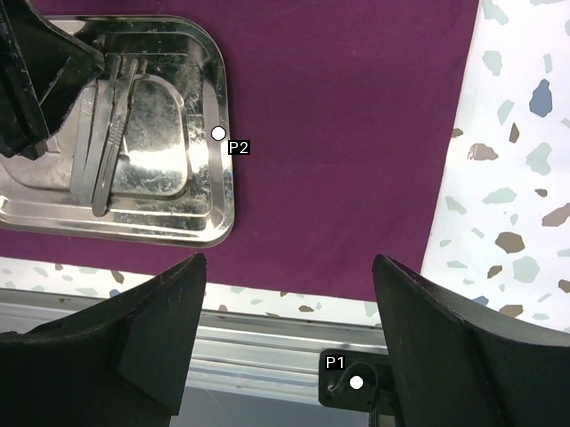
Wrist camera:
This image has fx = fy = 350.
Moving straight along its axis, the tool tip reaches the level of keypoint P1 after 1.0 centimeters.
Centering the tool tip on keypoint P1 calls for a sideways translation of 6.3 centimeters right.
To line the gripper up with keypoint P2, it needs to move 5.1 centimeters left.
